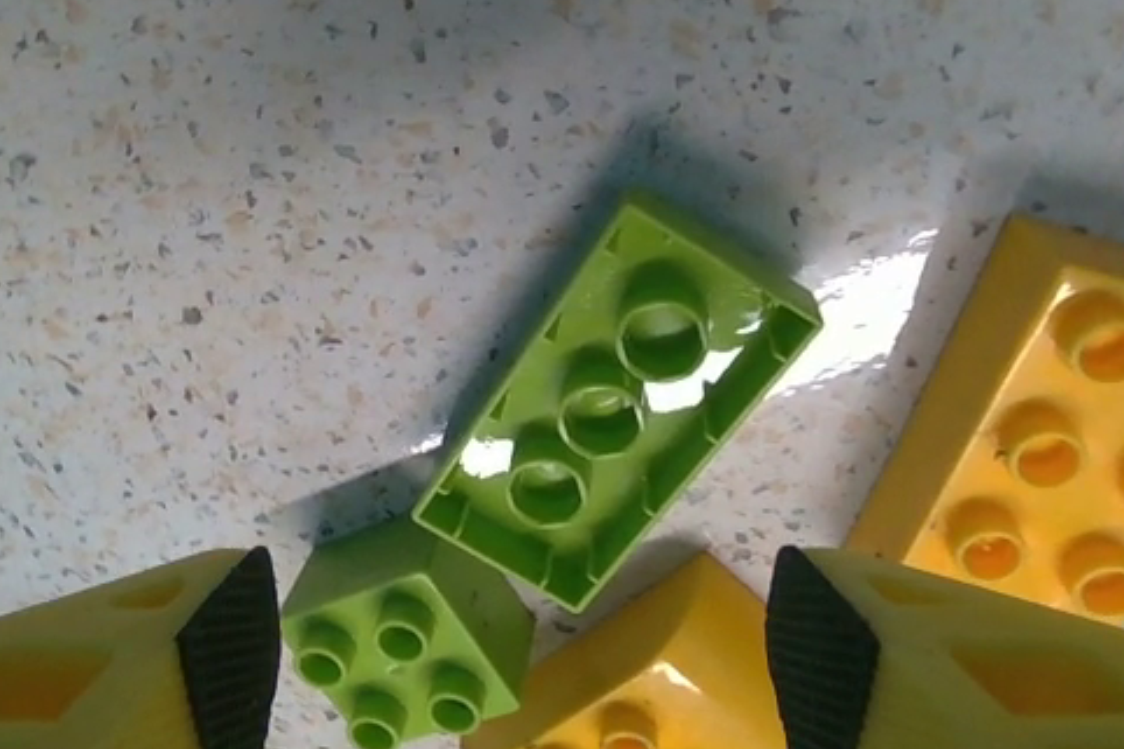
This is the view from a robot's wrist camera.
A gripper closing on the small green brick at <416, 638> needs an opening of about 0.04 metres.
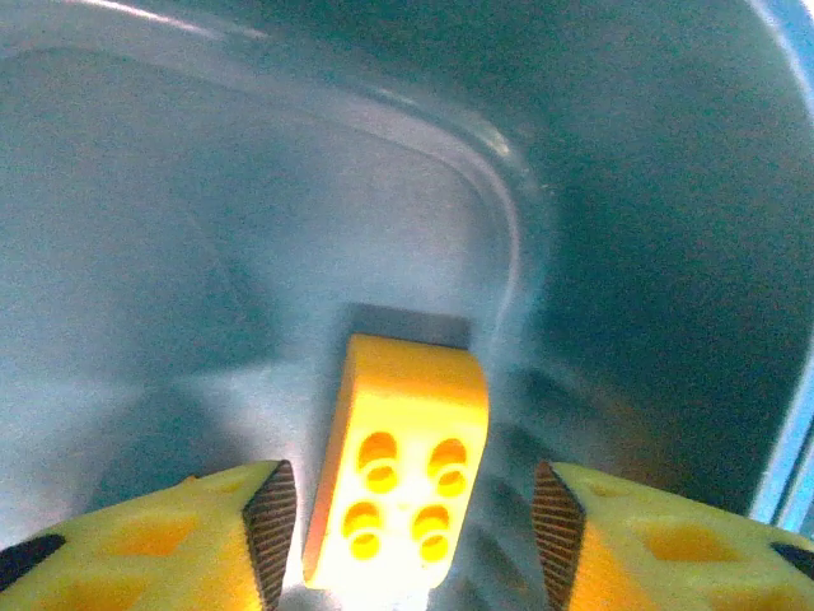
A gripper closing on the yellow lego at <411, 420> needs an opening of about 0.03 metres.
